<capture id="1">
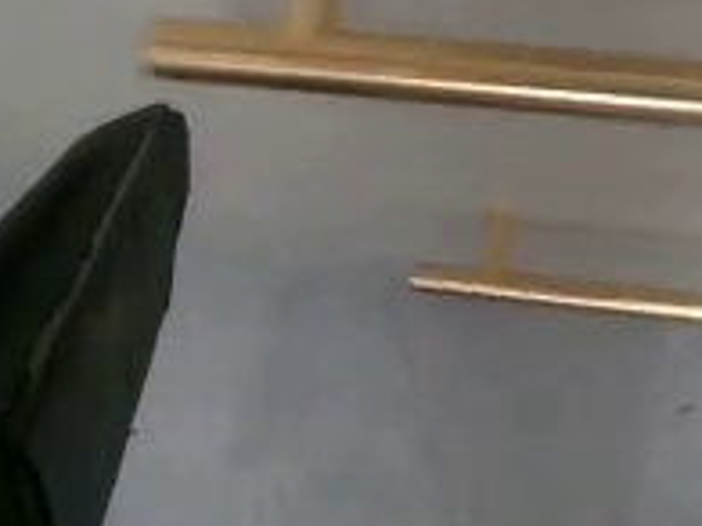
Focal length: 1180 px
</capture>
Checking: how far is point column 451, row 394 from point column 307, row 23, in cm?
Roughly 42 centimetres.
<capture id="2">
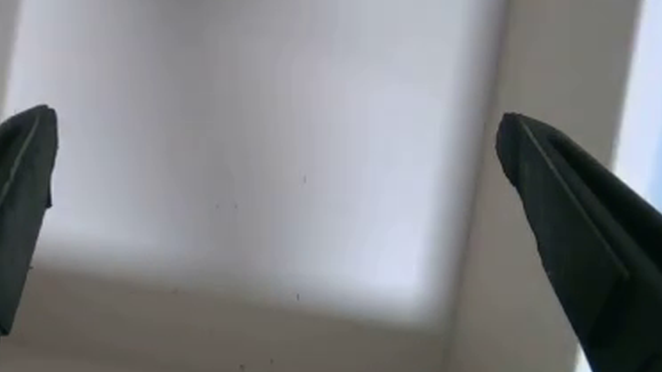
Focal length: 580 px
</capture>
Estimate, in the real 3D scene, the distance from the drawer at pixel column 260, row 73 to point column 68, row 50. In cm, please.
~13 centimetres
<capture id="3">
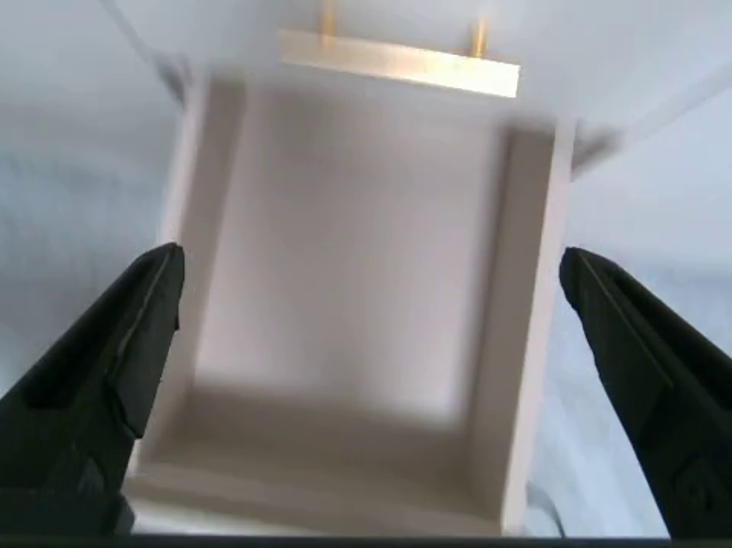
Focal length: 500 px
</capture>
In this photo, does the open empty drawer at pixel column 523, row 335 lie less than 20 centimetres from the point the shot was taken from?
Nope
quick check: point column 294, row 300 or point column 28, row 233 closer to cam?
Point column 294, row 300 is closer.
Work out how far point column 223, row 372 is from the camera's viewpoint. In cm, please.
It's about 57 centimetres away.
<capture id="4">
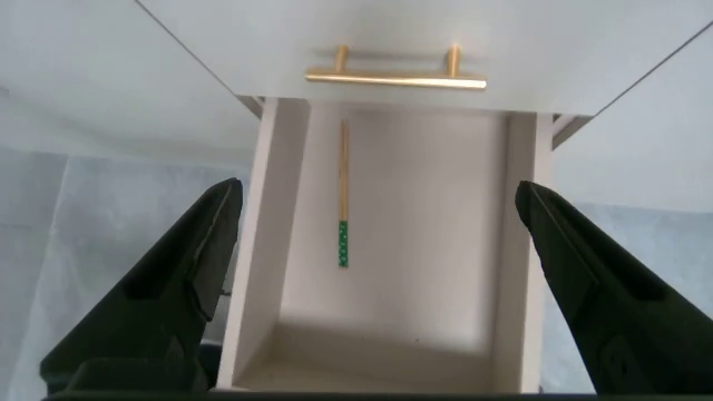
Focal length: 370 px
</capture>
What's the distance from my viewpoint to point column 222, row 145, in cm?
Point column 222, row 145 sits about 63 centimetres away.
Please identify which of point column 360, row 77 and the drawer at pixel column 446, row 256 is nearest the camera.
Closer: point column 360, row 77
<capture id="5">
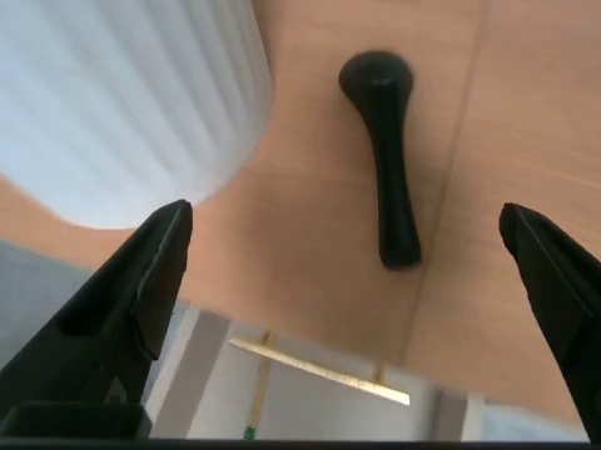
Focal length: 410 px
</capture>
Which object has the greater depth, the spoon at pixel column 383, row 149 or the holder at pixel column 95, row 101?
The spoon, by depth.
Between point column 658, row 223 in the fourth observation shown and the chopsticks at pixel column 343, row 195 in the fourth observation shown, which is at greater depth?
Point column 658, row 223 in the fourth observation shown, by depth.
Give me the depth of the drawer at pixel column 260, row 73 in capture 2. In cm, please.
Roughly 39 centimetres.
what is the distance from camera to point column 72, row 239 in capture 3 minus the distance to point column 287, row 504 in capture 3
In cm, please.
Just about 51 centimetres.
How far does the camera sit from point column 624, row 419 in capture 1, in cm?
Roughly 61 centimetres from the viewpoint.
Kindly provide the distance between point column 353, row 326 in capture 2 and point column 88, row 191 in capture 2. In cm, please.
roughly 21 centimetres
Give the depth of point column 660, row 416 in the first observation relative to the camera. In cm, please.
61 centimetres from the camera.
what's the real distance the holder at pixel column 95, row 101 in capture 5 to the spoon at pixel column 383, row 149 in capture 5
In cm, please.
16 centimetres or so.
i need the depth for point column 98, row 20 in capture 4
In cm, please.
Looks like 30 centimetres.
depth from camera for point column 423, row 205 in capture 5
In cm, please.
The camera is 26 centimetres from point column 423, row 205 in capture 5.
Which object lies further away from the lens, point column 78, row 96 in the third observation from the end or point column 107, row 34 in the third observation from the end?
Looks like point column 78, row 96 in the third observation from the end.
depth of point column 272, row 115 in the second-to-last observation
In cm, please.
48 centimetres.
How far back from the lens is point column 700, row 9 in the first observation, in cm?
23 centimetres or so.
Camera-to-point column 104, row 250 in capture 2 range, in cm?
Approximately 38 centimetres.
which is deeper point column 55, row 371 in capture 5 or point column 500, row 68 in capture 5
Point column 500, row 68 in capture 5 is the farther one.
